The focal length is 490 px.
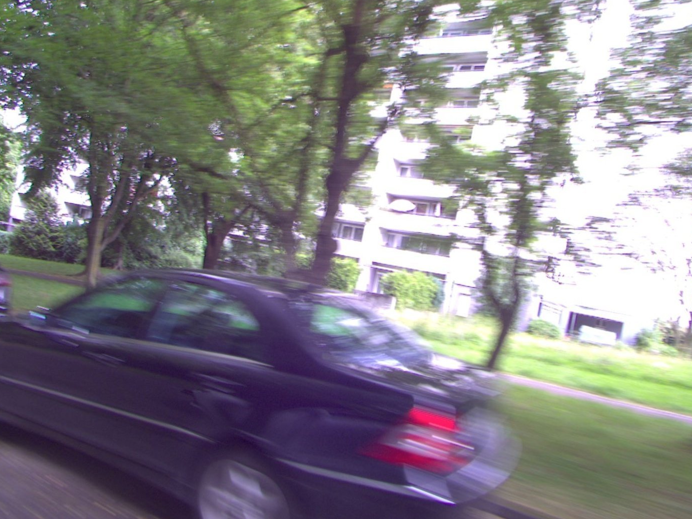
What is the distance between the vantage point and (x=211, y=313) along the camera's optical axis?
181 inches

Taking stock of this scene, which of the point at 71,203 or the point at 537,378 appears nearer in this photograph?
the point at 537,378

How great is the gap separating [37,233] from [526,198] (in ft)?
124

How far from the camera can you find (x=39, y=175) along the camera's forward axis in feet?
90.1

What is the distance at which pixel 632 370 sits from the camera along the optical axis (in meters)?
12.7

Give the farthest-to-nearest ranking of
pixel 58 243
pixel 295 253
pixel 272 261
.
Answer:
1. pixel 58 243
2. pixel 272 261
3. pixel 295 253

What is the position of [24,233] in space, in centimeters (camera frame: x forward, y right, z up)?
(3556, -2252, 171)

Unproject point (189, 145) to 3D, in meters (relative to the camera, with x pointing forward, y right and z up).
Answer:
(7.96, -2.46, 1.73)

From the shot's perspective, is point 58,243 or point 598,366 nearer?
point 598,366

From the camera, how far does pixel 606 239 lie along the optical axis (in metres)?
7.17

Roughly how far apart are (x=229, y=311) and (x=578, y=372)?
39.3ft

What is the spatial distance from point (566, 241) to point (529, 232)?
1.89 feet

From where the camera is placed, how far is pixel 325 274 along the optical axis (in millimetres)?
5674

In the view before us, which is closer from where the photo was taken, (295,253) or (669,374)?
(295,253)

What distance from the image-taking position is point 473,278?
34195 millimetres

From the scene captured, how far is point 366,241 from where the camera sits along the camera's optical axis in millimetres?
37031

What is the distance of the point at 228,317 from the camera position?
2719 mm

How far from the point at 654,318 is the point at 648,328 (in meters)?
0.90

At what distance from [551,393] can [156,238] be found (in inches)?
1176

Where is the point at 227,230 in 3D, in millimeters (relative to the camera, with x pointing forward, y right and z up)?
(18494, -4368, 1033)

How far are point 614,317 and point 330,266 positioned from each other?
42358 mm

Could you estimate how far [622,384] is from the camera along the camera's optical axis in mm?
11443

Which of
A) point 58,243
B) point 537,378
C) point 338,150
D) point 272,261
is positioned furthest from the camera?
point 58,243
